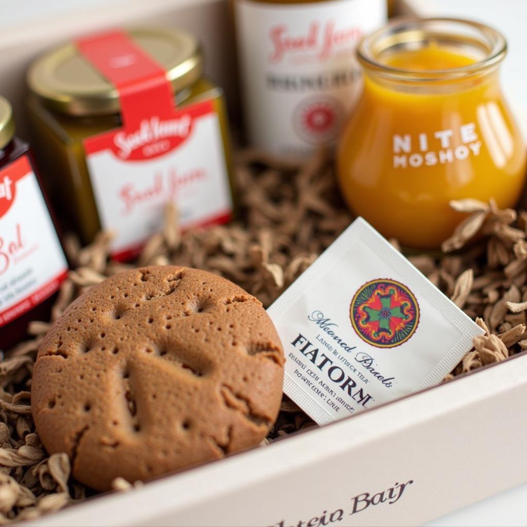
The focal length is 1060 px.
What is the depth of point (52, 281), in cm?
35.2
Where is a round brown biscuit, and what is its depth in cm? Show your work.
Pixel: (156, 375)
Edges: (34, 416), (278, 337)
Apparent span = sqrt((278 - 34)**2 + (416 - 337)**2) = 256 px
Physical span ~ 7.1 cm
Depth = focal length * physical span / apparent span = 1060 * 7.1 / 256 = 29.4 cm
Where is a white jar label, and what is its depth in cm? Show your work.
Pixel: (152, 151)
Edges: (120, 32), (181, 226)
Apparent span = sqrt((181 - 120)**2 + (226 - 32)**2) = 203 px
Physical span ~ 7.2 cm
Depth = focal length * physical span / apparent span = 1060 * 7.2 / 203 = 37.6 cm
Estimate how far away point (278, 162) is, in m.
0.411
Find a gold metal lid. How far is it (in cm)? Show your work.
Pixel: (94, 89)
Edges: (31, 90), (200, 51)
Apparent span = sqrt((200 - 31)**2 + (90 - 51)**2) = 173 px
Physical span ~ 6.1 cm
Depth = focal length * physical span / apparent span = 1060 * 6.1 / 173 = 37.4 cm
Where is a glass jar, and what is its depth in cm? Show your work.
Pixel: (158, 163)
Edges: (41, 56), (220, 222)
Apparent span = sqrt((220 - 41)**2 + (222 - 56)**2) = 244 px
Physical span ~ 8.6 cm
Depth = focal length * physical span / apparent span = 1060 * 8.6 / 244 = 37.4 cm
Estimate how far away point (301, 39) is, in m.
0.382
